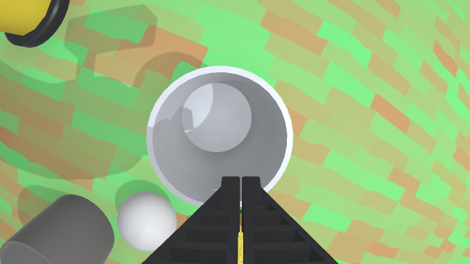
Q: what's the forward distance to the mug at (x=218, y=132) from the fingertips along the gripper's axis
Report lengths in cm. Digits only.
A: 11.9
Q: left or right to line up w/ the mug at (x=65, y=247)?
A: left
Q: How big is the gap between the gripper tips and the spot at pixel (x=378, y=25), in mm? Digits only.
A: 244
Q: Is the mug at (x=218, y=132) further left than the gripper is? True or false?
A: true
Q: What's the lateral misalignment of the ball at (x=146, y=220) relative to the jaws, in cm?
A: left: 7.6
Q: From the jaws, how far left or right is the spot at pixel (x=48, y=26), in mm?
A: left: 189
